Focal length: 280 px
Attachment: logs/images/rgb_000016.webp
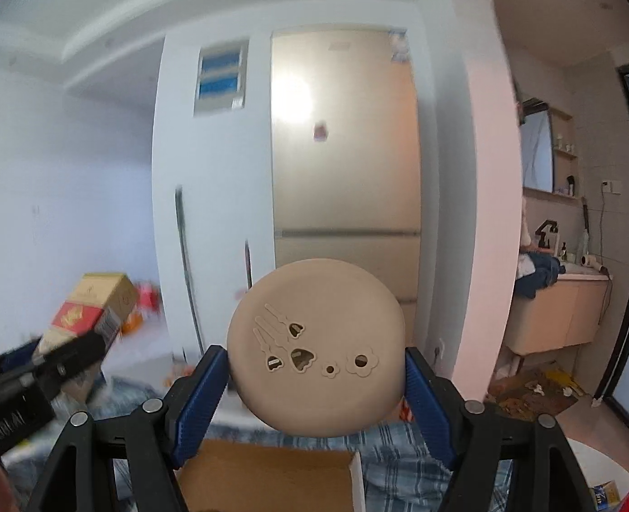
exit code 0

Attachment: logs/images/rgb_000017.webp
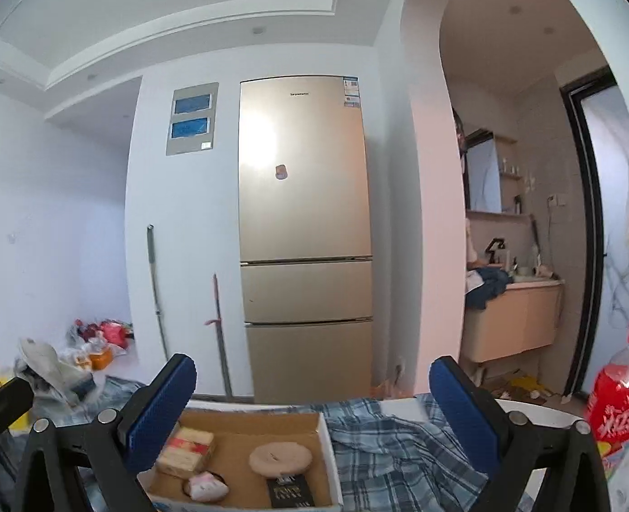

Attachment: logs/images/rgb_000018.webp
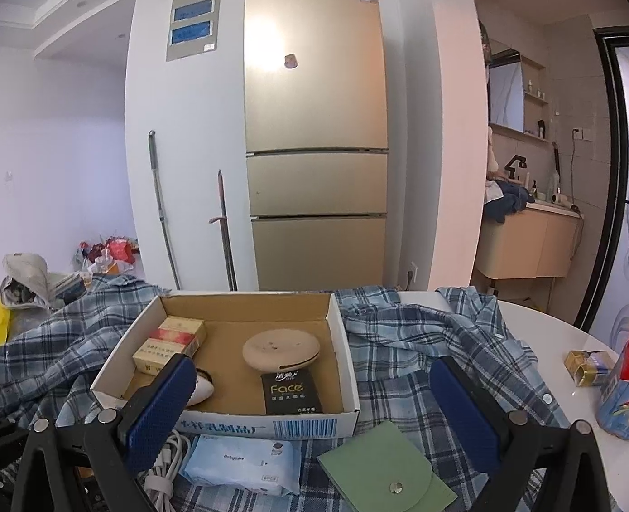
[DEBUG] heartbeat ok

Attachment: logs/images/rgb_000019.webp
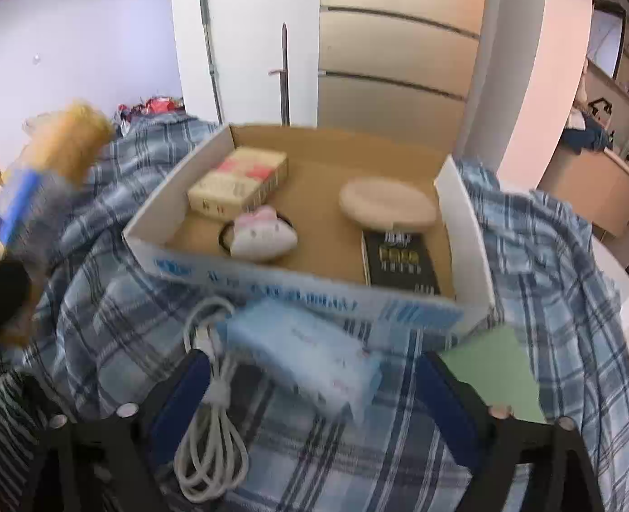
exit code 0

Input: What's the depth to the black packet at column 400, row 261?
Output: 17.7 cm
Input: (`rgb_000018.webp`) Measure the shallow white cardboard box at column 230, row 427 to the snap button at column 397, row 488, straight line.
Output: 13.7 cm
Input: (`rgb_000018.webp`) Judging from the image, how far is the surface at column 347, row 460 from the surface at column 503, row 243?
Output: 133.3 cm
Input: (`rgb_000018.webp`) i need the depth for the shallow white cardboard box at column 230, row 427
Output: 18.2 cm
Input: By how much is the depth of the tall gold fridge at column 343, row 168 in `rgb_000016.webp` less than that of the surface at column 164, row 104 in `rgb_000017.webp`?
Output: 60.0 cm
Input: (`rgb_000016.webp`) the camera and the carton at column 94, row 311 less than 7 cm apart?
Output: no
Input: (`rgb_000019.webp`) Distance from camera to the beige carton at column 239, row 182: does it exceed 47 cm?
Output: no
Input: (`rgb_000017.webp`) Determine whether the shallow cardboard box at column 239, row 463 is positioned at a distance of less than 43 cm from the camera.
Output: yes
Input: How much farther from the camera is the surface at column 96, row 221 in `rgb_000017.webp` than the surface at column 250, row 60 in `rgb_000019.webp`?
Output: 130.7 cm
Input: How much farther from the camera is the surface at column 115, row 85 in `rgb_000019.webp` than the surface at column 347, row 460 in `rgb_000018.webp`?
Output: 167.9 cm
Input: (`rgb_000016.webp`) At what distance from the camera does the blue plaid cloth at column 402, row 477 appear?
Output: 25.9 cm
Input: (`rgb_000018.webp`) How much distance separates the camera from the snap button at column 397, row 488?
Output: 14.1 cm
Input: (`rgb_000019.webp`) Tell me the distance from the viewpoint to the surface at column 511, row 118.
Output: 82.6 cm
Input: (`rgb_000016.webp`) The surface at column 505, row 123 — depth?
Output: 86.8 cm
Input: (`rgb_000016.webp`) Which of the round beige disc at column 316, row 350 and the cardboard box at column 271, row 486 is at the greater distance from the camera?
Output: the cardboard box
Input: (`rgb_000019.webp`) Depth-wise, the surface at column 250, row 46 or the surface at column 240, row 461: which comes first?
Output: the surface at column 240, row 461
